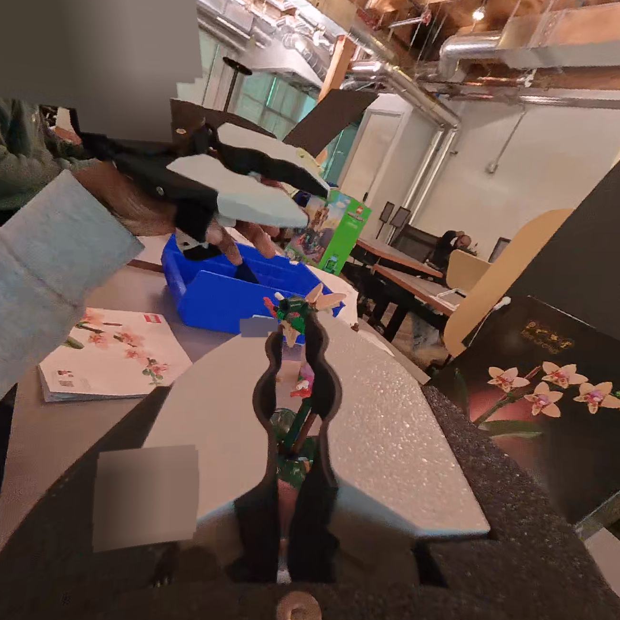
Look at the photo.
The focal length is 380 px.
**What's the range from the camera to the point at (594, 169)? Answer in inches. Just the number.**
180.8

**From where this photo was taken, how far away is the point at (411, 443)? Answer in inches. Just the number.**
3.0

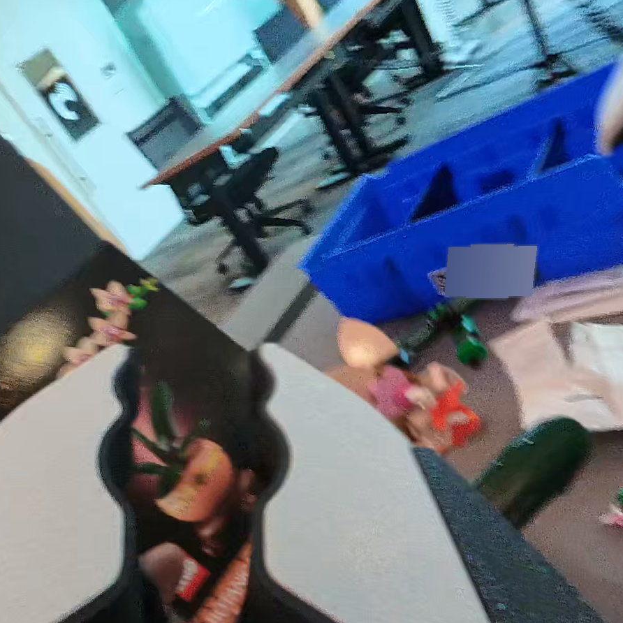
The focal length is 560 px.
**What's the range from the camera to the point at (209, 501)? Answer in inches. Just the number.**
15.0

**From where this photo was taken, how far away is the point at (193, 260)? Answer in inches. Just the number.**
167.8

